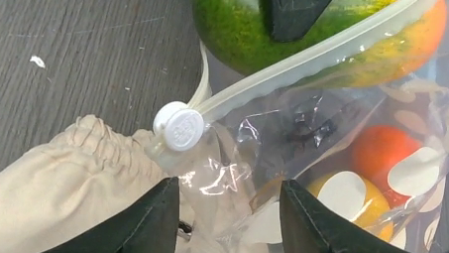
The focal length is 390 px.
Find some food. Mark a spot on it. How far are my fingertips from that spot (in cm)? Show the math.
Where the fingertips would meet: pixel (227, 186), depth ~ 14.9 cm
Food: pixel (381, 145), depth ~ 19.7 cm
Forward = object depth - fingertip depth = 19.7 - 14.9 = 4.8 cm
Right of the fingertips ~ 7.7 cm
Down from the fingertips ~ -1.5 cm
Total distance = sqrt(forward**2 + right**2 + down**2) = sqrt(4.8**2 + 7.7**2 + (-1.5)**2) = 9.2 cm
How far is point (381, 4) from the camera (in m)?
0.150
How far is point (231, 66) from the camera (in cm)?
16.6
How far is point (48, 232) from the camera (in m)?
0.186
